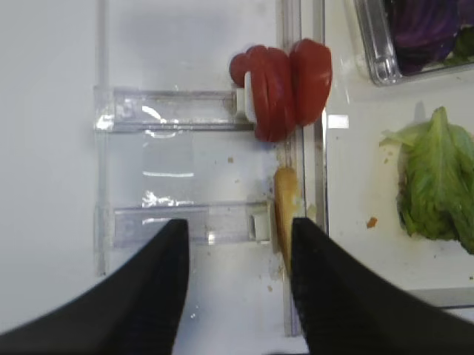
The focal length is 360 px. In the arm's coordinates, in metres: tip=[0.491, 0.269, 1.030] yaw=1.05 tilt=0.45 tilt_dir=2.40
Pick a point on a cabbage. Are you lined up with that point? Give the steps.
Cabbage: pixel (422, 22)
Going straight down, the gripper lands at: (213, 207)
Offset right in the picture ~ 0.184 m
Offset up in the picture ~ 0.161 m
Picture right, in the arm's axes = (cos(yaw), sin(yaw)) = (cos(1.05), sin(1.05)) = (0.498, 0.867)
Picture up, in the arm's axes = (-sin(yaw), cos(yaw)) = (-0.867, 0.498)
Move = offset right * picture right + offset up * picture up = 0.184 * (0.498, 0.867) + 0.161 * (-0.867, 0.498) = (-0.048, 0.240) m
New position = tip + move = (0.491, 0.269) + (-0.048, 0.240) = (0.443, 0.509) m
Length of the move = sqrt((-0.048)**2 + 0.240**2) = 0.245 m
Lined up (within 0.02 m)? 0.245 >= 0.02, so no
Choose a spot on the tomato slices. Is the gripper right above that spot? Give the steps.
Tomato slices: pixel (285, 89)
Going straight down, the gripper lands at: (213, 207)
Offset right in the picture ~ 0.055 m
Offset up in the picture ~ 0.094 m
Picture right, in the arm's axes = (cos(yaw), sin(yaw)) = (cos(1.05), sin(1.05)) = (0.498, 0.867)
Picture up, in the arm's axes = (-sin(yaw), cos(yaw)) = (-0.867, 0.498)
Move = offset right * picture right + offset up * picture up = 0.055 * (0.498, 0.867) + 0.094 * (-0.867, 0.498) = (-0.054, 0.094) m
New position = tip + move = (0.491, 0.269) + (-0.054, 0.094) = (0.437, 0.363) m
Length of the move = sqrt((-0.054)**2 + 0.094**2) = 0.108 m
Lined up (within 0.02 m)? 0.108 >= 0.02, so no
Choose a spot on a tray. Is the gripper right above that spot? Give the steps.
Tray: pixel (355, 245)
Going straight down, the gripper lands at: (213, 207)
Offset right in the picture ~ 0.132 m
Offset up in the picture ~ -0.037 m
Picture right, in the arm's axes = (cos(yaw), sin(yaw)) = (cos(1.05), sin(1.05)) = (0.498, 0.867)
Picture up, in the arm's axes = (-sin(yaw), cos(yaw)) = (-0.867, 0.498)
Move = offset right * picture right + offset up * picture up = 0.132 * (0.498, 0.867) + (-0.037) * (-0.867, 0.498) = (0.098, 0.096) m
New position = tip + move = (0.491, 0.269) + (0.098, 0.096) = (0.589, 0.365) m
Length of the move = sqrt(0.098**2 + 0.096**2) = 0.137 m
Lined up (within 0.02 m)? 0.137 >= 0.02, so no
